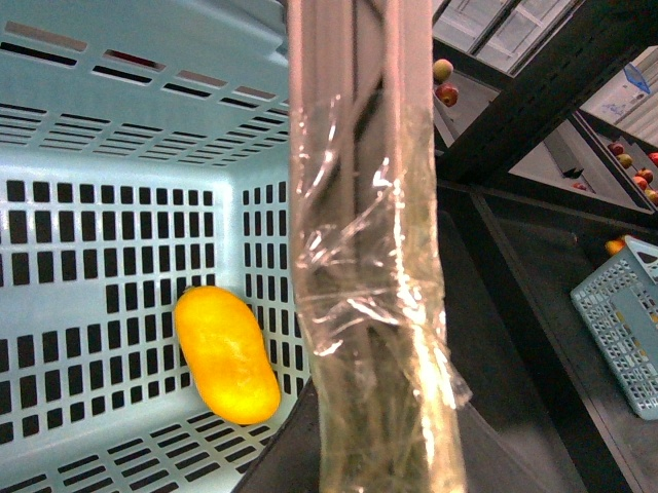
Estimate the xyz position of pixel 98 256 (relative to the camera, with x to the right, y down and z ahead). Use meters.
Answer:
(-0.175, 0.004, 0.308)

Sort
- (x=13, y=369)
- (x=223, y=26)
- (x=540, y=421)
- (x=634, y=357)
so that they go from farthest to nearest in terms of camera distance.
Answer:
(x=634, y=357), (x=540, y=421), (x=13, y=369), (x=223, y=26)

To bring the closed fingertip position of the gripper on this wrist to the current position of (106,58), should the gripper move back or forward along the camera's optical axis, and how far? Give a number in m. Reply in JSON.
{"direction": "forward", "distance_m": 0.065}

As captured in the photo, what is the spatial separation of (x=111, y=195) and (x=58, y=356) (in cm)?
12.3

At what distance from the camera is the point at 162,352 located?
1.068 feet

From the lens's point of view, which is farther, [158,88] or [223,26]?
[158,88]

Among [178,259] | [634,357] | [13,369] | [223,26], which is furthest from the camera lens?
[634,357]

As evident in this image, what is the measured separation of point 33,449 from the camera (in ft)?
0.904

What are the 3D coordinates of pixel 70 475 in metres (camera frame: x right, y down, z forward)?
(-0.169, 0.146, 0.265)

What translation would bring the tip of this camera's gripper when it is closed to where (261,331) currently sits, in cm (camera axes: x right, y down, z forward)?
(-6.5, 4.7, 23.3)

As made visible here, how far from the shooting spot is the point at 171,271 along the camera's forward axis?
0.339 meters

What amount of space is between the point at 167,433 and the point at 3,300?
14.5cm

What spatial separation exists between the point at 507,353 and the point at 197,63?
2.770 feet

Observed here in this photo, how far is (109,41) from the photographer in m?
0.152

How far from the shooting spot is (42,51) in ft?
0.526

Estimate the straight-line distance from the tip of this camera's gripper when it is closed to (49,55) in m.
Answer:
0.170

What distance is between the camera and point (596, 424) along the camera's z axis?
2.404ft

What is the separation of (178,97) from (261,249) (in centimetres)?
15.1

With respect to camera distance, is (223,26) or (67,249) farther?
(67,249)

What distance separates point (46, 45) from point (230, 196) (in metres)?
0.205

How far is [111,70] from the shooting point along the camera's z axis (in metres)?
0.190

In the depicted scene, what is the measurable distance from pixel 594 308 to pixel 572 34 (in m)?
0.773

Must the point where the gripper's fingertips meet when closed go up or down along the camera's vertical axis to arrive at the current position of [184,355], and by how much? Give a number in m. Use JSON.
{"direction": "down", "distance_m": 0.066}

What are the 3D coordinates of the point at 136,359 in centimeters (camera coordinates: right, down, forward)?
(-15.0, 8.5, 31.8)

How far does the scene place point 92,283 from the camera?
306 mm

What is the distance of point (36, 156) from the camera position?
269 mm
